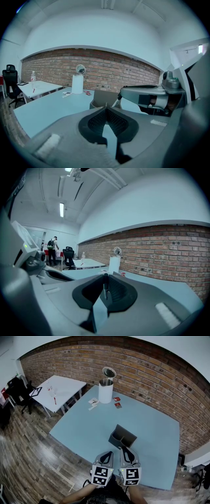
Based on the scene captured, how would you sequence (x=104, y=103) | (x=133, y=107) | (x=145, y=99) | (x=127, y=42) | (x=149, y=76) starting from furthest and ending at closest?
(x=149, y=76) > (x=127, y=42) > (x=133, y=107) > (x=104, y=103) > (x=145, y=99)

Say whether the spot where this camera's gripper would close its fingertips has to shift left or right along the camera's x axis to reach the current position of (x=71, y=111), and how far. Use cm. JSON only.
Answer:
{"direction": "left", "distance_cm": 21.4}

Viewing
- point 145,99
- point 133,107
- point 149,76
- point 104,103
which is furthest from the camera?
point 149,76

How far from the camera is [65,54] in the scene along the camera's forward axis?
2.121 feet

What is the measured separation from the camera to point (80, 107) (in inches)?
12.02

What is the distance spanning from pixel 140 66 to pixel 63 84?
1.45 m

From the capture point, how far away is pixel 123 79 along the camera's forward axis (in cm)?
80.6

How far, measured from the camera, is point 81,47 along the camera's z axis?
0.62 meters

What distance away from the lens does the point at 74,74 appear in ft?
2.33

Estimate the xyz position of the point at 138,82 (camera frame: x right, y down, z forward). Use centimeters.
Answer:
(61.8, -2.5, 84.2)

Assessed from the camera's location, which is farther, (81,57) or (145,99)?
(81,57)

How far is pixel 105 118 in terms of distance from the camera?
0.09m

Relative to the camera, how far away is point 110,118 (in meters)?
0.09

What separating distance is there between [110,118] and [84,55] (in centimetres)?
87.2

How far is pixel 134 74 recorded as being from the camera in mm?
817

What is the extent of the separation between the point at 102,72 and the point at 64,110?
2.139 ft

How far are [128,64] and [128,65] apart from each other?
0.03 m

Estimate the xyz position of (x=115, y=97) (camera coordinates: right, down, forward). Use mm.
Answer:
(54, 73, 261)

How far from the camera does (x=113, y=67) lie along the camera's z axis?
766 mm

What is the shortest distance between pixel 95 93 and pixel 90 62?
61.5cm

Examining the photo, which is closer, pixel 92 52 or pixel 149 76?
pixel 92 52

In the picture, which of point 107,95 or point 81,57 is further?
point 81,57

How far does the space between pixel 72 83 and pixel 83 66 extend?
236 mm

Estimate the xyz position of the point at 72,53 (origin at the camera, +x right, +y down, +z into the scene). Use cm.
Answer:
(-53.7, -49.7, 66.3)

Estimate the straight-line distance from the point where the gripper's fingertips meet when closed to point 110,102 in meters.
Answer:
0.16

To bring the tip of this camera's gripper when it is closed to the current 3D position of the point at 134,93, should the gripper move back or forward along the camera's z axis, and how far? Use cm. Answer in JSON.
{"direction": "back", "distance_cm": 2.3}

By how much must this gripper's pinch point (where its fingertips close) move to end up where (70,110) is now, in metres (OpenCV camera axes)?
(-0.221, 0.116, 0.139)
